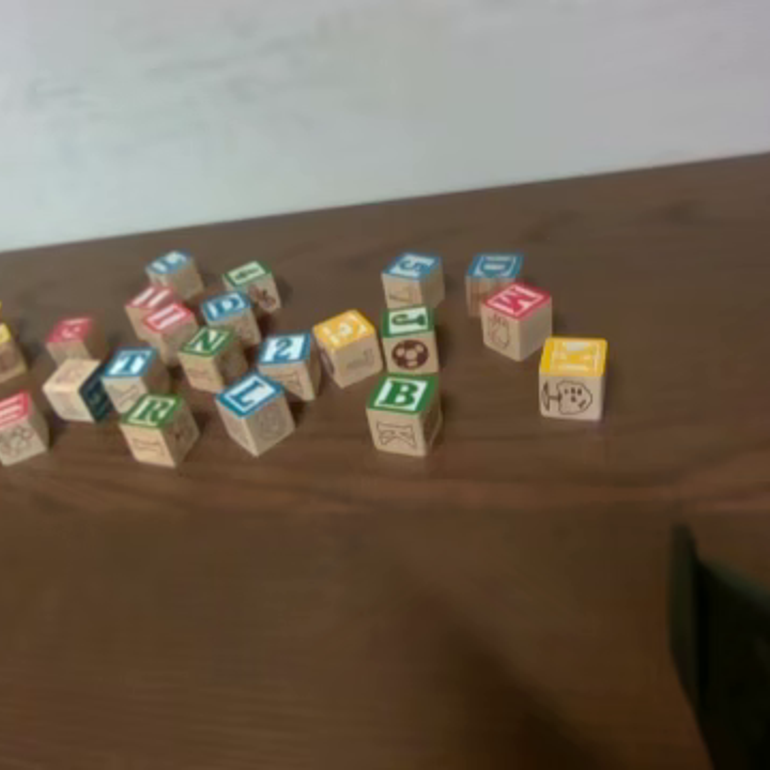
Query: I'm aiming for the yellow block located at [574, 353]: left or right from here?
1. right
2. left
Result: 1. right
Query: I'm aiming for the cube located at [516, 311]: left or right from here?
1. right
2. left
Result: 1. right
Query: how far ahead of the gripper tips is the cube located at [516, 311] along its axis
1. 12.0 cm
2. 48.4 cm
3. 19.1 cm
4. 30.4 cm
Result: 4. 30.4 cm
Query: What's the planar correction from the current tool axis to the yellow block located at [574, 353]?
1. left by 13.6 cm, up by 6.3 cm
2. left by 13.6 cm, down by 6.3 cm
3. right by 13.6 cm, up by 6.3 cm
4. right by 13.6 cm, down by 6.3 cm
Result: 4. right by 13.6 cm, down by 6.3 cm
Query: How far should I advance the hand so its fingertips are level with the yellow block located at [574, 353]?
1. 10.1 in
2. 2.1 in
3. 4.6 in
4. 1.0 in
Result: 1. 10.1 in
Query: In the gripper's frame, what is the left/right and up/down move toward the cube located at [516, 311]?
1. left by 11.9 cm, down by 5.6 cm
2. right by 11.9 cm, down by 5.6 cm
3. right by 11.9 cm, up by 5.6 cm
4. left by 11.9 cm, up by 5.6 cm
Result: 2. right by 11.9 cm, down by 5.6 cm
